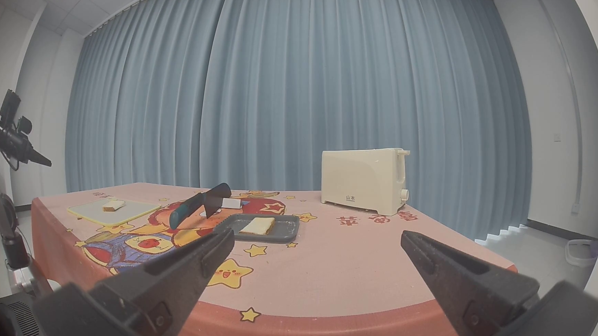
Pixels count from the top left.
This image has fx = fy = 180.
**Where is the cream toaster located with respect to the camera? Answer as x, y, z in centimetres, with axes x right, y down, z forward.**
(9.9, 8.5, 44.6)

